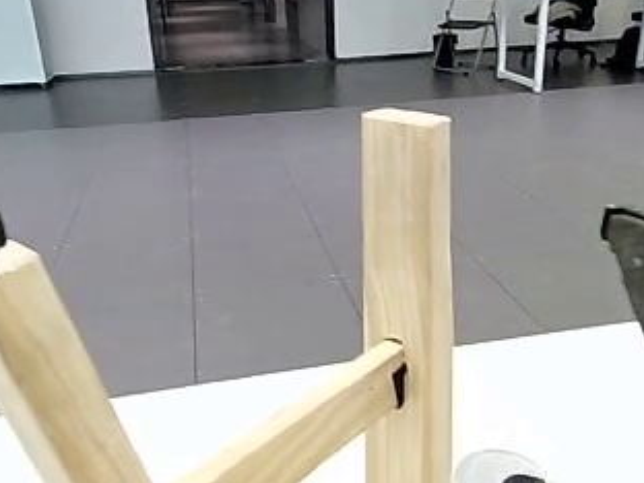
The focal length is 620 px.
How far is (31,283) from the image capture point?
12.3 centimetres

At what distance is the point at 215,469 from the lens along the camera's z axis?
6.99 inches

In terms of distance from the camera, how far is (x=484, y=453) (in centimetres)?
39.2

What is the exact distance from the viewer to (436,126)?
7.51 inches

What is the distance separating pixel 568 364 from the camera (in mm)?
470

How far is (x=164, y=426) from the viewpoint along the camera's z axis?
42.3 centimetres

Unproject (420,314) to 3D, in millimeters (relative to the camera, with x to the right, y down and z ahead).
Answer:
(34, 25, 216)

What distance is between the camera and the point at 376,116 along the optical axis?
0.206 meters

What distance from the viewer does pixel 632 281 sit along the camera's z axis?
0.281 feet

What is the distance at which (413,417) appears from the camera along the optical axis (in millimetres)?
232
